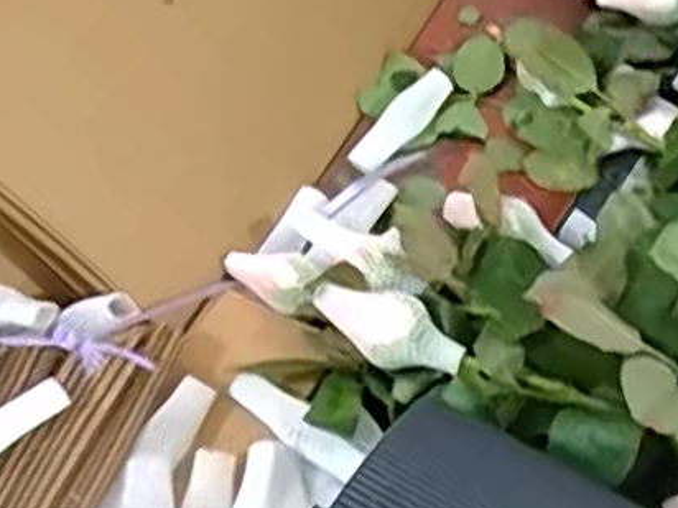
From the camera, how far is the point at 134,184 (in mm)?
610

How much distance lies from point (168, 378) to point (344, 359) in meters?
0.094

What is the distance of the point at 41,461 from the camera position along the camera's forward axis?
482mm

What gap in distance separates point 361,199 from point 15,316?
216 millimetres

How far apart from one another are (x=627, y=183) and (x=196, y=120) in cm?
28.7

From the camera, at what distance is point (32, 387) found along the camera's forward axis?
0.494 meters

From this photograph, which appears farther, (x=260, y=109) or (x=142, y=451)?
(x=260, y=109)

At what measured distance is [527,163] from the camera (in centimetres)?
64.7

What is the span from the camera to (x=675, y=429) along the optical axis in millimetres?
406

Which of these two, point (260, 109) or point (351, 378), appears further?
point (260, 109)

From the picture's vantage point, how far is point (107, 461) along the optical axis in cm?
48.4

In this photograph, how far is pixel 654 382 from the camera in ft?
1.371

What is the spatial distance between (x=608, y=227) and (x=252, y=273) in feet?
0.659

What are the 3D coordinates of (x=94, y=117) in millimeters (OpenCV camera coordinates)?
(-146, -82, 584)

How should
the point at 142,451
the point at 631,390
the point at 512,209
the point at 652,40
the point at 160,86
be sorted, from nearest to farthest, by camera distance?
the point at 631,390 < the point at 142,451 < the point at 512,209 < the point at 160,86 < the point at 652,40

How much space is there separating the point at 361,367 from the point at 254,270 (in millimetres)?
89

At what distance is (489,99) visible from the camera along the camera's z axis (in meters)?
0.672

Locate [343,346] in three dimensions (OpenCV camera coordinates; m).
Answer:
(0.002, 0.050, 0.522)

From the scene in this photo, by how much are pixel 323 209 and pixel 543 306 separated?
0.210m

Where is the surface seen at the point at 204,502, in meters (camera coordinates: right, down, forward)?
(-0.068, 0.126, 0.486)

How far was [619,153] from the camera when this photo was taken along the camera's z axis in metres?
0.624

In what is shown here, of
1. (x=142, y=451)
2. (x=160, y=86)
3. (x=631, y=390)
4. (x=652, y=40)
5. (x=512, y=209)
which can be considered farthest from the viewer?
(x=652, y=40)

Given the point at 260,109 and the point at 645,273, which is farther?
the point at 260,109
